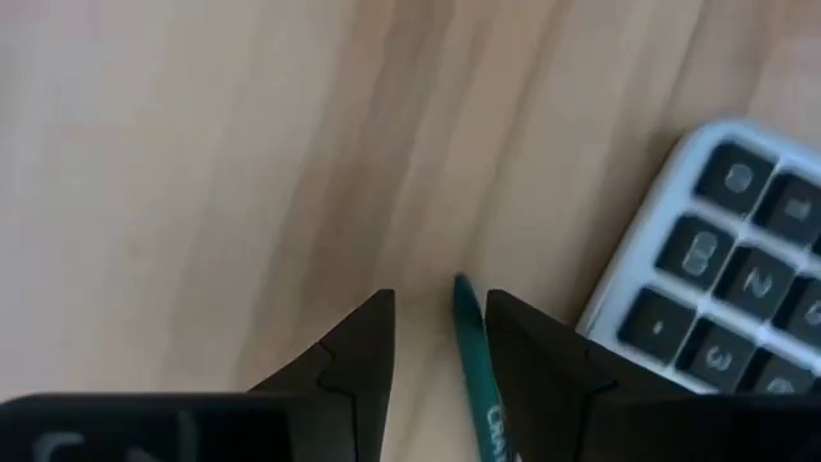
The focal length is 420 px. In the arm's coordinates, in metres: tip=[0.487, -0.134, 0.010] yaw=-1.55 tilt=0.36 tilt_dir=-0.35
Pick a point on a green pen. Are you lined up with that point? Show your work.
Green pen: at (477, 380)
Where the gripper would land: (444, 301)
Gap right in the image ≈ 0.010 m
Gap up in the image ≈ -0.022 m
Image right, in the arm's axes = (cos(yaw), sin(yaw)) = (cos(-1.55), sin(-1.55)) = (0.021, -1.000)
Image up, in the arm's axes = (-sin(yaw), cos(yaw)) = (1.000, 0.021)
Move = gap right × image right + gap up × image up = 0.010 × (0.021, -1.000) + (-0.022) × (1.000, 0.021) = (-0.022, -0.010) m
New position = tip + move = (0.487, -0.134) + (-0.022, -0.010) = (0.465, -0.144) m
Distance to move = √((-0.022)² + (-0.010)²) = 0.024 m
Lined up (within 0.02 m)? 0.024 ≥ 0.02, so no
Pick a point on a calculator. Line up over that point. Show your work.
Calculator: at (731, 282)
Where the gripper would land: (444, 301)
Gap right in the image ≈ 0.073 m
Gap up in the image ≈ 0.006 m
Image right, in the arm's axes = (cos(yaw), sin(yaw)) = (cos(-1.55), sin(-1.55)) = (0.021, -1.000)
Image up, in the arm's axes = (-sin(yaw), cos(yaw)) = (1.000, 0.021)
Move = gap right × image right + gap up × image up = 0.073 × (0.021, -1.000) + 0.006 × (1.000, 0.021) = (0.008, -0.073) m
New position = tip + move = (0.487, -0.134) + (0.008, -0.073) = (0.495, -0.207) m
Distance to move = √(0.008² + (-0.073)²) = 0.073 m
Lined up before moving (within 0.02 m)? 0.073 ≥ 0.02, so no
